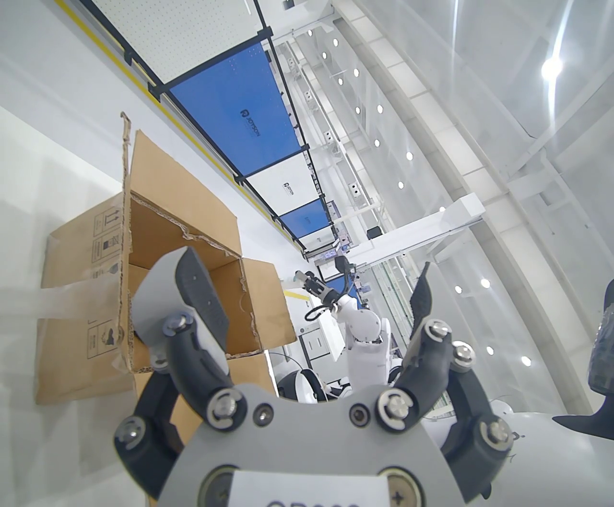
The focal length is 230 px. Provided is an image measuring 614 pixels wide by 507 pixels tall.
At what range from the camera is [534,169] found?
385.6cm

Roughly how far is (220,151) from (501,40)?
4801 mm

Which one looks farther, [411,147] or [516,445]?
[411,147]

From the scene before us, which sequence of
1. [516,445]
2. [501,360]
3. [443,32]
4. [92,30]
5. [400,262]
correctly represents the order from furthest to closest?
[400,262], [501,360], [443,32], [92,30], [516,445]

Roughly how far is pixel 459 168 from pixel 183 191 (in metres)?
5.665

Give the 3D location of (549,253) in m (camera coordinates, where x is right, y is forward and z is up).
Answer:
(4.490, 4.067, 0.001)

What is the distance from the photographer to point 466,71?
4.147 metres

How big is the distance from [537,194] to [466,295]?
2663 millimetres

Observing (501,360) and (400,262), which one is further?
(400,262)

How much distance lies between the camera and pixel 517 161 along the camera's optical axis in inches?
159.82

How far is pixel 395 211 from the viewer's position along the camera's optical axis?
21.746ft

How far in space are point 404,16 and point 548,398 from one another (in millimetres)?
8838

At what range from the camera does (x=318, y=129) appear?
264.08 inches

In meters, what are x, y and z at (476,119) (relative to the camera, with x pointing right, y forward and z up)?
(3.319, 4.463, 2.744)

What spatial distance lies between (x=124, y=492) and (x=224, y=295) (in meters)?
0.330

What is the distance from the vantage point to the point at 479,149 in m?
4.621

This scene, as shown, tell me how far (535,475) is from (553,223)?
5.590 meters

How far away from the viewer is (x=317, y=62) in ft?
23.605

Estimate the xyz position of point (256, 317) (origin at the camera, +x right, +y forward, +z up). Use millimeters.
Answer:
(-118, 485, -134)

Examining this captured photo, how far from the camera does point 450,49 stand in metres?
4.198

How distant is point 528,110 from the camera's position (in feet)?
11.440

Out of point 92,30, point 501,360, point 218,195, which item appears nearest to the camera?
point 92,30

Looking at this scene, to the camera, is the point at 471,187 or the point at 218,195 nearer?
the point at 218,195
